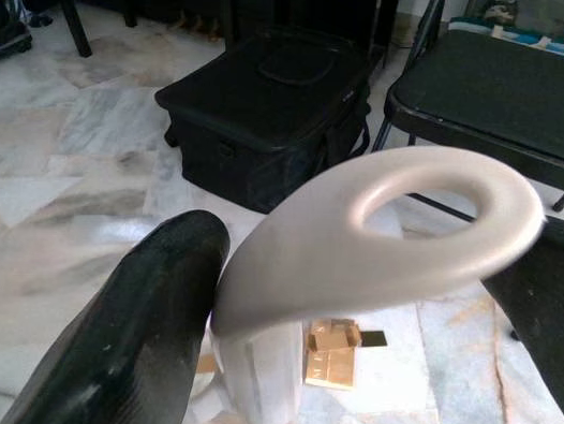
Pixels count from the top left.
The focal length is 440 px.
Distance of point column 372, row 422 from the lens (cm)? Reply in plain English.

73.3 centimeters from the camera.

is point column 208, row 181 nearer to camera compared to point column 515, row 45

No.

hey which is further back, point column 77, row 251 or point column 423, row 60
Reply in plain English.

The farther one is point column 77, row 251.

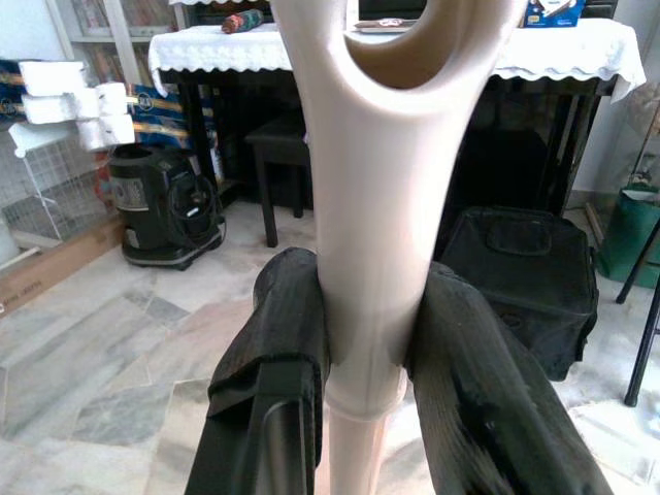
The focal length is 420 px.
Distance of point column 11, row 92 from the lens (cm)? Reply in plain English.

127.7 centimeters from the camera.

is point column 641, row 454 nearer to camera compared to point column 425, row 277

No.

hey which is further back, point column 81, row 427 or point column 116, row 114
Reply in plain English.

The farther one is point column 116, row 114.

